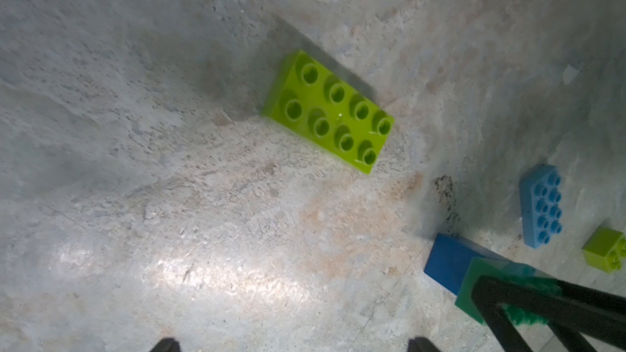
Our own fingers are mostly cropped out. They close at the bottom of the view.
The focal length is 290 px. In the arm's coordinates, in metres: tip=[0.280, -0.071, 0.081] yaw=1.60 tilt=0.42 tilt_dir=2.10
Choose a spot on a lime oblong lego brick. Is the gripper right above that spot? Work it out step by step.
Lime oblong lego brick: pixel (313, 103)
Spot straight below the gripper: (245, 245)
Error right in the image ≈ 0.031 m
Error up in the image ≈ 0.074 m
Image right, in the arm's axes = (cos(yaw), sin(yaw)) = (cos(1.60), sin(1.60)) = (-0.029, 1.000)
Image up, in the arm's axes = (-sin(yaw), cos(yaw)) = (-1.000, -0.029)
Move = error right · image right + error up · image up = 0.031 · (-0.029, 1.000) + 0.074 · (-1.000, -0.029) = (-0.075, 0.029) m
New position = tip + move = (0.280, -0.071) + (-0.075, 0.029) = (0.205, -0.042) m
Distance to move = √((-0.075)² + 0.029²) = 0.080 m
Lined up (within 0.02 m)? 0.080 ≥ 0.02, so no
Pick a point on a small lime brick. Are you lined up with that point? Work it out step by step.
Small lime brick: pixel (607, 247)
Spot straight below the gripper: (245, 245)
Error right in the image ≈ 0.367 m
Error up in the image ≈ -0.063 m
Image right, in the arm's axes = (cos(yaw), sin(yaw)) = (cos(1.60), sin(1.60)) = (-0.029, 1.000)
Image up, in the arm's axes = (-sin(yaw), cos(yaw)) = (-1.000, -0.029)
Move = error right · image right + error up · image up = 0.367 · (-0.029, 1.000) + (-0.063) · (-1.000, -0.029) = (0.052, 0.369) m
New position = tip + move = (0.280, -0.071) + (0.052, 0.369) = (0.332, 0.298) m
Distance to move = √(0.052² + 0.369²) = 0.373 m
Lined up (within 0.02 m)? 0.373 ≥ 0.02, so no
